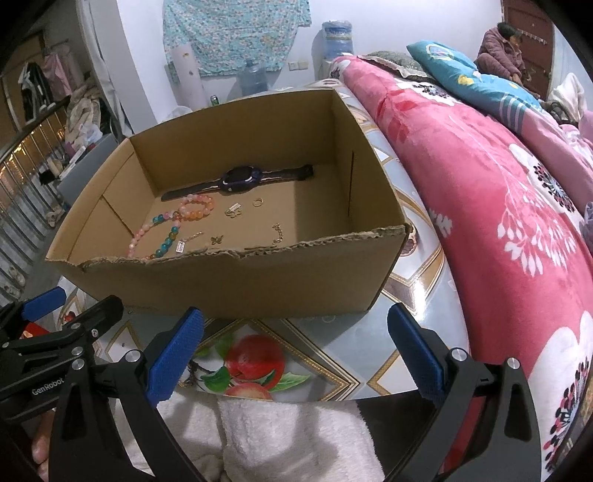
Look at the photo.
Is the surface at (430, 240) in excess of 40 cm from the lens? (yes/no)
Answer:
no
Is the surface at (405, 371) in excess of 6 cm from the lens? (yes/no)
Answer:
yes
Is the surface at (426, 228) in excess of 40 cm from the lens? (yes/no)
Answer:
no
